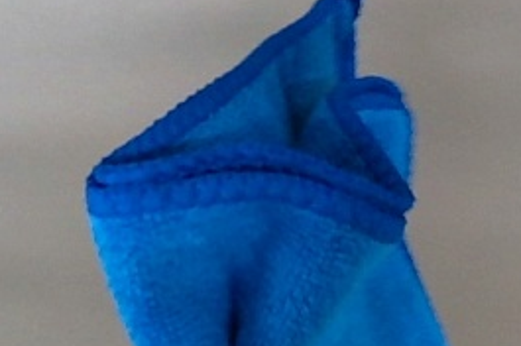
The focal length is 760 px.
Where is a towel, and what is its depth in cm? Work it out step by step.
Position in the image: (250, 217)
Edges: (114, 300), (413, 265)
Span in the image = √((413 - 114)² + (300 - 265)²) = 301 px
Real span ≈ 5.7 cm
Distance from the camera = focal length · real span / span in the image = 760 · 5.7 / 301 = 14.4 cm
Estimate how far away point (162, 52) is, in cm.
48.5
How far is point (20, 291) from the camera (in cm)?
58.7
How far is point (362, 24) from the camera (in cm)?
43.0
